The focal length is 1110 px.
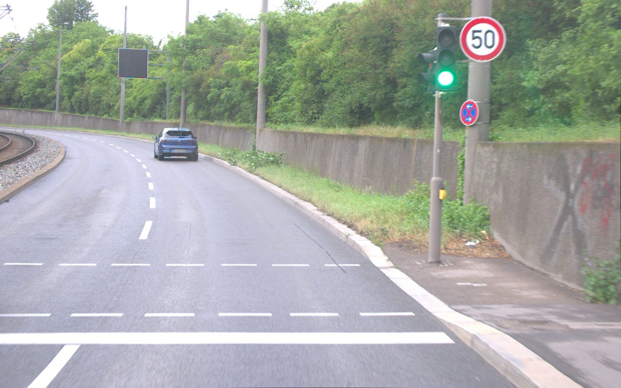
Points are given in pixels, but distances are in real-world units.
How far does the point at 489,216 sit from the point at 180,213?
7662mm

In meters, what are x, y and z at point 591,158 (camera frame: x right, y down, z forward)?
(3.27, -0.36, 12.82)

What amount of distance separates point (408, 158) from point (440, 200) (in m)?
6.00

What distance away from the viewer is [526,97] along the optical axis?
2057cm

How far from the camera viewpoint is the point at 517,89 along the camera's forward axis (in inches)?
800

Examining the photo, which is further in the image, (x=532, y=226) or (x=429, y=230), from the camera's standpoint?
(x=429, y=230)

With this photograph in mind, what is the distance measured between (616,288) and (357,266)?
13.2 ft

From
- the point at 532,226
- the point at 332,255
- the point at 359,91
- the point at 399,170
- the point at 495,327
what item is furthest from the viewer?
the point at 359,91

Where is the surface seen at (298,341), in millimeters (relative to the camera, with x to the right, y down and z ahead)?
(-82, 1260, 9255)

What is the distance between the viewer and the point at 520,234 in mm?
15344

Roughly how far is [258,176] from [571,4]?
19.2 meters

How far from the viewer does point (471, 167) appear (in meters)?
18.5

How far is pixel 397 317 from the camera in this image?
35.2 feet

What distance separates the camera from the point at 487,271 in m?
14.4

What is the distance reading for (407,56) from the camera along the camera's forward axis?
79.2ft

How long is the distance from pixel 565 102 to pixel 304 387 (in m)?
11.2

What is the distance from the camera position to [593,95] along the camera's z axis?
15.5 meters

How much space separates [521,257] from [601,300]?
371 cm

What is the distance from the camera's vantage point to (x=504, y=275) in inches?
550

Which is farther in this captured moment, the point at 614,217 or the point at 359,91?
the point at 359,91

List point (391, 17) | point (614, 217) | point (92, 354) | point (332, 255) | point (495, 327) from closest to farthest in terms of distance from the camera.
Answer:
point (92, 354)
point (495, 327)
point (614, 217)
point (332, 255)
point (391, 17)

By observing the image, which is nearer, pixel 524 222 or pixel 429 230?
pixel 524 222

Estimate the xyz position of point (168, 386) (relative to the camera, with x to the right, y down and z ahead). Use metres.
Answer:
(-0.93, 1.31, 7.43)
